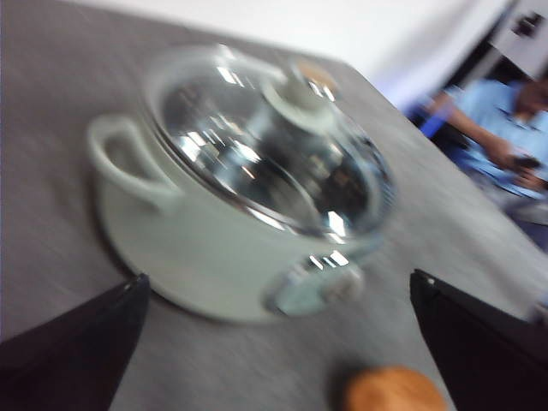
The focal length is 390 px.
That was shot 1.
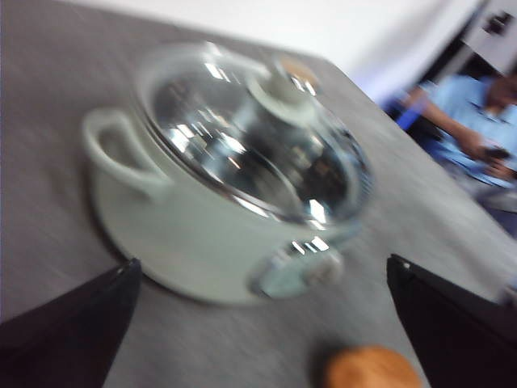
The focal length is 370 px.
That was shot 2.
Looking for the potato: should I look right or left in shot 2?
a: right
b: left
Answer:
a
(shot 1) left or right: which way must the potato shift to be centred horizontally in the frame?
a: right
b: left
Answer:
b
